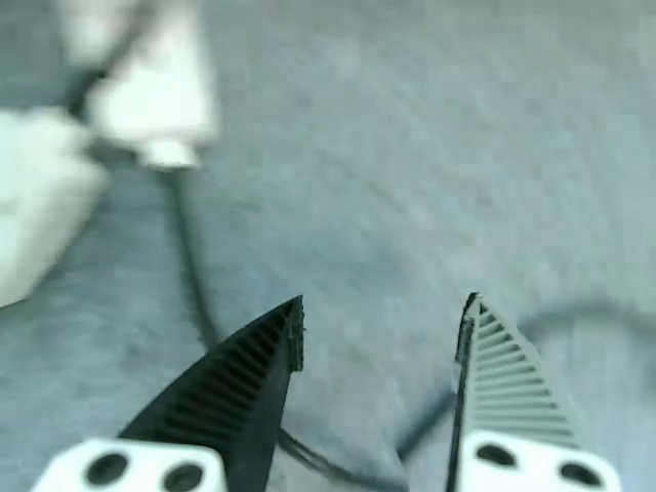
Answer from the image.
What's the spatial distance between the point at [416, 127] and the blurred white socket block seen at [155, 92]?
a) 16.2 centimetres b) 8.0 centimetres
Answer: b
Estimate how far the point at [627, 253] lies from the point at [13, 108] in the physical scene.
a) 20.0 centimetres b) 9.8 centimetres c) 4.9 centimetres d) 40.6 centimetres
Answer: a
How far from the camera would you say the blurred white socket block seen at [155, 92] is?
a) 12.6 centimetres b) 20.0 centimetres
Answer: a
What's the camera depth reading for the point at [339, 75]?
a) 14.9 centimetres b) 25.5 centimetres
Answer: a
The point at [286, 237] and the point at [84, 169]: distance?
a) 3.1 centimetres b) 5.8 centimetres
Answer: b
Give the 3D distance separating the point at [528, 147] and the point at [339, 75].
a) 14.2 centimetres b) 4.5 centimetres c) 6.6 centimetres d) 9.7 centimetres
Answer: c
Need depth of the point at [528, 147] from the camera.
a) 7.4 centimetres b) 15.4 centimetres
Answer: b
